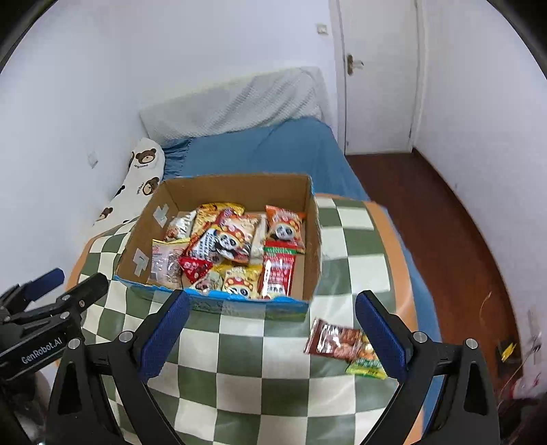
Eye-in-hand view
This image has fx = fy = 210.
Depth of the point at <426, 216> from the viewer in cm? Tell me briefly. 137.8 cm from the camera.
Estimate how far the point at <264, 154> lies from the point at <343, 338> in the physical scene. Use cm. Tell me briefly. Just about 120.5 cm.
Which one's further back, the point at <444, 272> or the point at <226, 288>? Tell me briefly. The point at <444, 272> is the farther one.
